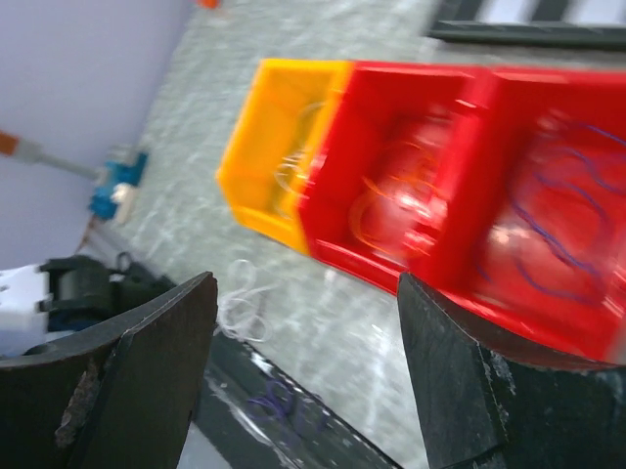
State the lateral offset of the chessboard at [553, 23] with respect to the gripper tips. Roughly is fine. 190 mm to the right.
how far left-right is the yellow bin at [290, 107] relative to the hand
Roughly is fine. 33 mm to the left.
Give the along-axis distance from the fingertip plane to the yellow bin at [290, 107]. Roughly is fine. Approximately 316 mm.
Distance from the jaw tips to the chessboard at [553, 23] along the approach axis? Roughly is fine. Approximately 244 mm.
